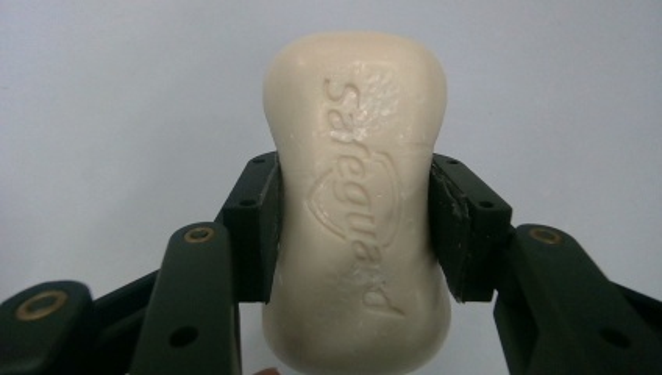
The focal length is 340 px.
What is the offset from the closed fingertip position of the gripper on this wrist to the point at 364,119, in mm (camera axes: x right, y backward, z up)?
(3, 33, 10)

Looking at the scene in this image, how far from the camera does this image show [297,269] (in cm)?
7.8

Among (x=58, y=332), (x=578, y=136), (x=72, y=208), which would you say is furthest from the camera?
(x=578, y=136)

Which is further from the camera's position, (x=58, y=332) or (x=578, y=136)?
(x=578, y=136)

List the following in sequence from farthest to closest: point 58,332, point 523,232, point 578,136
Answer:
point 578,136, point 523,232, point 58,332

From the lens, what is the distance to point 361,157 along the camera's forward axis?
0.07 metres

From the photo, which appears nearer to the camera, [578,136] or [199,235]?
[199,235]

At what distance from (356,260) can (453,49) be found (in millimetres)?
167

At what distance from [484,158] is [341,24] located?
0.361 feet

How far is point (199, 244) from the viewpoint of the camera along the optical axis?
68 millimetres

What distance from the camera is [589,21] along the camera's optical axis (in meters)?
0.20

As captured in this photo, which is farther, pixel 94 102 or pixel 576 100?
pixel 576 100

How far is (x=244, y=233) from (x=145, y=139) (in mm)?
129

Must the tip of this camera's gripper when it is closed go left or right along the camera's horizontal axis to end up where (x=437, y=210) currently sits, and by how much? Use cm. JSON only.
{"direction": "right", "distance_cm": 2.3}

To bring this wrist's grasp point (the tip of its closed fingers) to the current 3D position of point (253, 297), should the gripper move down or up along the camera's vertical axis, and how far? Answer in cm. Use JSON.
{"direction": "down", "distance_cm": 2.9}

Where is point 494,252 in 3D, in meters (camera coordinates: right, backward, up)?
(0.035, -0.073, -0.014)

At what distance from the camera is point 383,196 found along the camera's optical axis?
76 mm

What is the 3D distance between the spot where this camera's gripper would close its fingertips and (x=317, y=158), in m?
0.03

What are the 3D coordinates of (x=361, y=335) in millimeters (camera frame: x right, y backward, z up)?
(7, -74, -32)

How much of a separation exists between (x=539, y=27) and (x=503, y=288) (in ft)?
0.64

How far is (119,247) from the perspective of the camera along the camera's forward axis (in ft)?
0.53

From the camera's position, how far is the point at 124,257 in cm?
16.1

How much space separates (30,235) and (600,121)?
0.31 metres

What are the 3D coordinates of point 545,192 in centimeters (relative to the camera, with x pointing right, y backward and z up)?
(11.7, -18.4, -0.3)

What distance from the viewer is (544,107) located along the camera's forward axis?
0.19 m

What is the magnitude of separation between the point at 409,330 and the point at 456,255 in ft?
0.07

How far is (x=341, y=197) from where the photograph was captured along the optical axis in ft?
0.25
